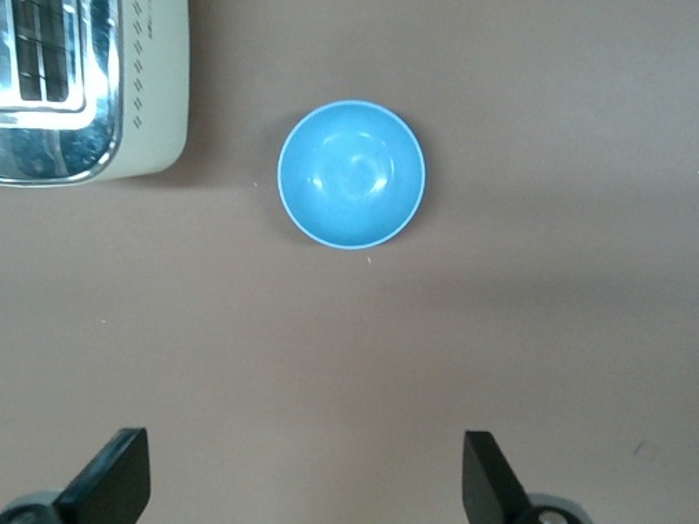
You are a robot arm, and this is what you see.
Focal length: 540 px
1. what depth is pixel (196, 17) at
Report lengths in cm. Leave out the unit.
51.5
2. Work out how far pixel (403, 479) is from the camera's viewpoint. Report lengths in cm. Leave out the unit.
61.7
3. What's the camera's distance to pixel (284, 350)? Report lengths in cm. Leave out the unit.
58.7
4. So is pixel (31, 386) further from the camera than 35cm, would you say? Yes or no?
Yes.
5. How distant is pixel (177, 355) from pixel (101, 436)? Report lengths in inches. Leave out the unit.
5.5
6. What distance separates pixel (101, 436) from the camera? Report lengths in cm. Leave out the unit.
61.1
